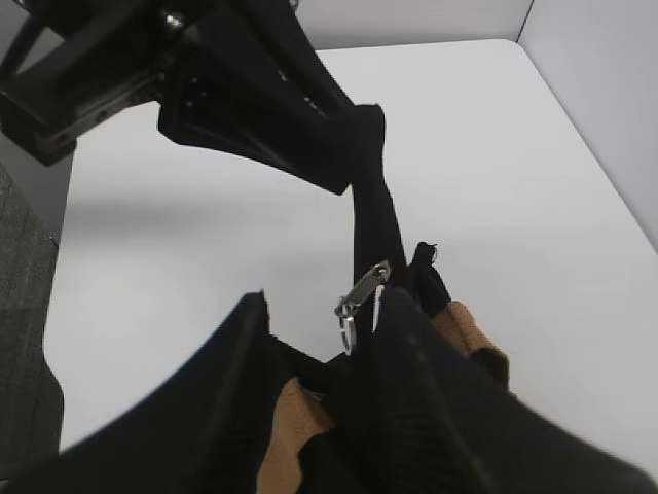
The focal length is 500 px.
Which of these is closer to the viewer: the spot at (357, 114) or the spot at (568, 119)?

spot at (357, 114)

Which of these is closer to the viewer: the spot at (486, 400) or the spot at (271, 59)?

spot at (486, 400)

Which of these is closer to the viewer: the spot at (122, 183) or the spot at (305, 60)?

spot at (305, 60)

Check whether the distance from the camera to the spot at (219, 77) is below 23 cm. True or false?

True.

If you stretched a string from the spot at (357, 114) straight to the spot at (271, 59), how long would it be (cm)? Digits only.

3.4

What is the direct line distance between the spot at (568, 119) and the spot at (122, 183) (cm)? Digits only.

51.3

